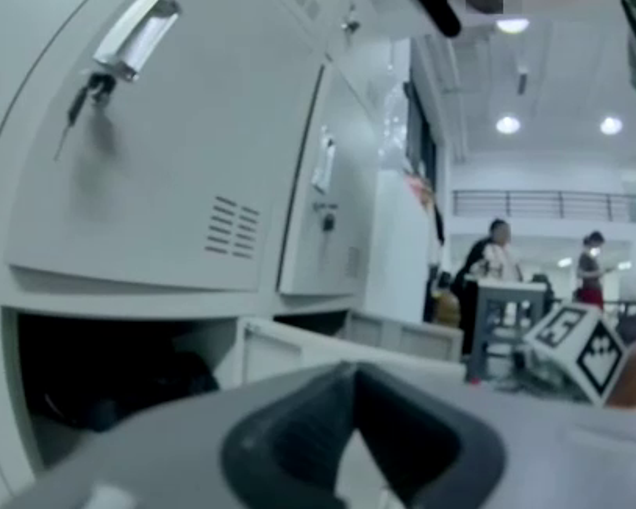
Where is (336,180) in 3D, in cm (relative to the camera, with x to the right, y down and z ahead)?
(3.2, -13.5, 41.3)

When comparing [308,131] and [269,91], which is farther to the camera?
[308,131]

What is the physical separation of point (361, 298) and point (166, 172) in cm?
46.7

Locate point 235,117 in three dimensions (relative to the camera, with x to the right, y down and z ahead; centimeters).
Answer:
(-10.1, -15.8, 25.0)

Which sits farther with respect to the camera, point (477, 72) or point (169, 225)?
point (477, 72)

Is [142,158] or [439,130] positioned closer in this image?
[142,158]

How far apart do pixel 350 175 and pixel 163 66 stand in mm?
360

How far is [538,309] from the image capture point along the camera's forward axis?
983mm

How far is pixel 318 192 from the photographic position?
0.362 meters

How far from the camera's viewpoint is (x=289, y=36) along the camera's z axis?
0.958 ft

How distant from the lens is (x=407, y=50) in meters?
2.235

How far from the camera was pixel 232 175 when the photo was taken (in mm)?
259

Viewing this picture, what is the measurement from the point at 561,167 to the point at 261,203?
7581 millimetres

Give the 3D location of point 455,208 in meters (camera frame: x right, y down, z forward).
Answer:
(3.672, -1.246, 5.586)

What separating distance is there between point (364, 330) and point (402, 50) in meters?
3.131

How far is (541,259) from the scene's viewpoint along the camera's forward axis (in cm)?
423.9

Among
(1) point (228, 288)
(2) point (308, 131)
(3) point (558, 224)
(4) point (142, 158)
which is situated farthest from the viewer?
(3) point (558, 224)

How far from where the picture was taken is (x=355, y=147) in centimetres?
46.8

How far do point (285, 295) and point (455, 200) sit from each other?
6.629m

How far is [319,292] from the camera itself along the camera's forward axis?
390mm

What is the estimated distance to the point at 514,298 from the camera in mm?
1081

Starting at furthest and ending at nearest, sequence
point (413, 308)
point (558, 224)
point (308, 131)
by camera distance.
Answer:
1. point (558, 224)
2. point (413, 308)
3. point (308, 131)

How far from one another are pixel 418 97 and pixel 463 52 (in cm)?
127.8
